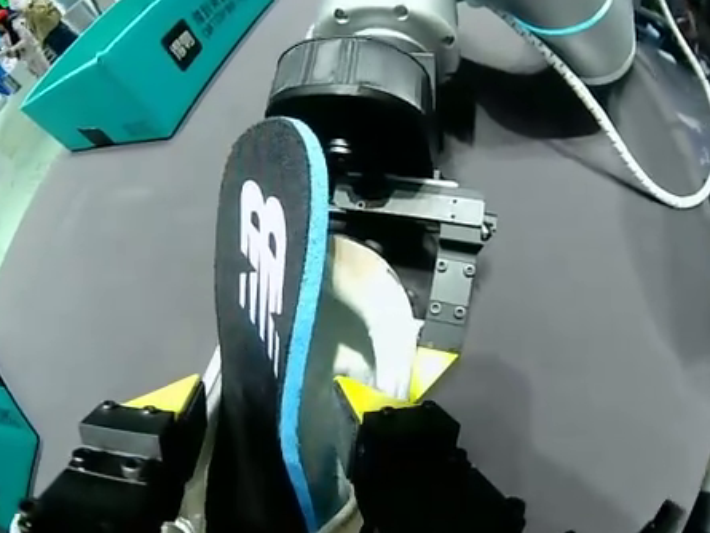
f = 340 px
which nearer the spot at pixel (16, 85) vs the spot at pixel (214, 192): the spot at pixel (214, 192)
the spot at pixel (48, 244) to the spot at pixel (72, 294) depth separation: 48 mm
lens-to-spot at pixel (244, 64) distance: 373 mm
the spot at pixel (533, 160) distance from lens: 237 mm
the spot at pixel (18, 267) range from camera: 331 mm
true distance the spot at pixel (18, 267) to the spot at pixel (72, 294): 215 mm
point-to-point distance the spot at pixel (244, 64)–the spot at pixel (533, 160): 366 mm
